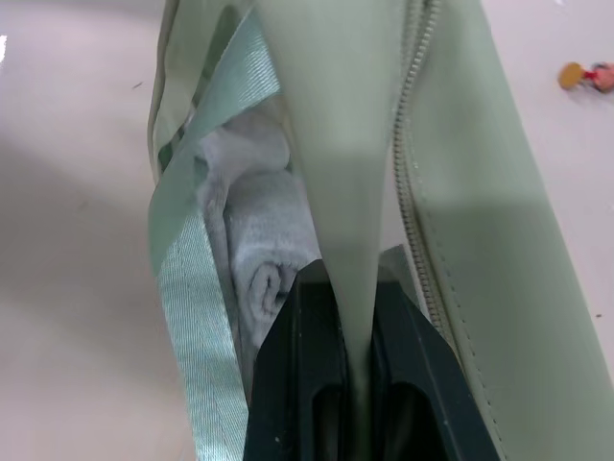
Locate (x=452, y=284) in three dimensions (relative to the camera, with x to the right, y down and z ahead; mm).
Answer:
(37, 13, 93)

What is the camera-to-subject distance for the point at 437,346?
0.063m

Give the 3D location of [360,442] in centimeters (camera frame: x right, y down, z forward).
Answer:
(1.0, 3.7, 6.5)

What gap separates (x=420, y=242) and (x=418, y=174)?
1.7 cm

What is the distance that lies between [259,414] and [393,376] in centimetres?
2.1

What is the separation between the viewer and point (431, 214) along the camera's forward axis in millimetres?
94

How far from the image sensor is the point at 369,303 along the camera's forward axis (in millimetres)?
68

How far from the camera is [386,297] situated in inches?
2.69

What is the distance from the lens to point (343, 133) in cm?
6.6

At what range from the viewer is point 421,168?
9.6cm

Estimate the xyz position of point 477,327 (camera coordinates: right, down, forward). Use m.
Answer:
(0.042, 0.024, 0.091)

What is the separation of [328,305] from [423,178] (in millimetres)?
47

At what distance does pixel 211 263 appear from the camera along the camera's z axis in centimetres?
10.6

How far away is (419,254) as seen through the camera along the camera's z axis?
0.308ft

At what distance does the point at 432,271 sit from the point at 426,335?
33 millimetres

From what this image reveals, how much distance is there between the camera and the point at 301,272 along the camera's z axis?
0.072 metres
